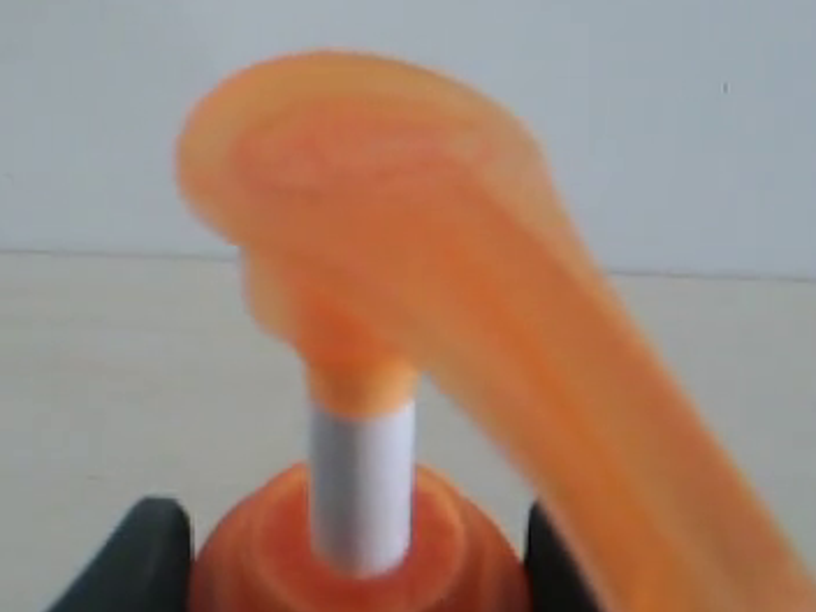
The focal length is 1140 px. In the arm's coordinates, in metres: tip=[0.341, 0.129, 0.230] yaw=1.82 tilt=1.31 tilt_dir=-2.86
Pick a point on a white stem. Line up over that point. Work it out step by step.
White stem: at (362, 485)
Going straight down, the gripper lands: below the image
Error right in the image ≈ 0.002 m
Error up in the image ≈ -0.009 m (measured in the arm's xy plane; from this camera angle, the point appears above the landing spot)
Image right, in the arm's axes = (cos(yaw), sin(yaw)) = (cos(1.82), sin(1.82)) = (-0.247, 0.969)
Image up, in the arm's axes = (-sin(yaw), cos(yaw)) = (-0.969, -0.247)
Move = error right · image right + error up · image up = 0.002 · (-0.247, 0.969) + (-0.009) · (-0.969, -0.247) = (0.008, 0.004) m
New position = tip + move = (0.341, 0.129) + (0.008, 0.004) = (0.349, 0.133) m
Distance to move = √(0.008² + 0.004²) = 0.009 m
Already lined up (within 0.02 m)? 0.009 < 0.02, so yes
